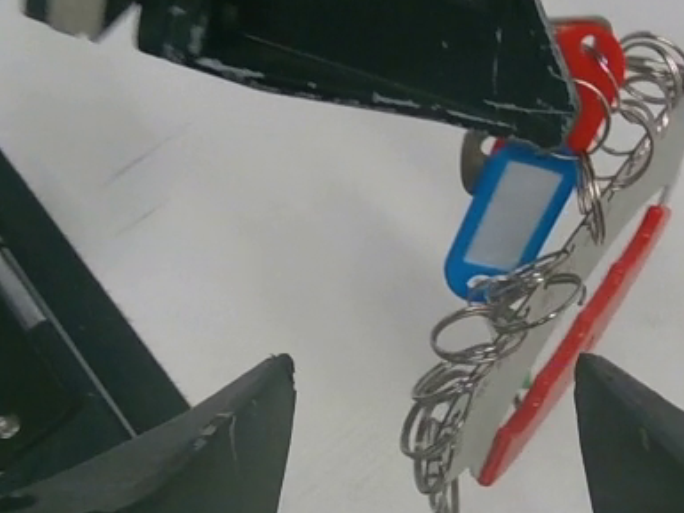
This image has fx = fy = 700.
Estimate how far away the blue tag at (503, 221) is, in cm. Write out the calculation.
True size: about 2.0 cm
Edges: (470, 206), (545, 240)
Size in pixels = sqrt((545 - 470)^2 + (240 - 206)^2) = 82 px
Depth = focal length * true size / size in pixels = 700 * 2.0 / 82 = 17.1 cm
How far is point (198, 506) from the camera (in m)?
0.092
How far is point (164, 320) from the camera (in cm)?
41.4
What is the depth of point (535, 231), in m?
0.168
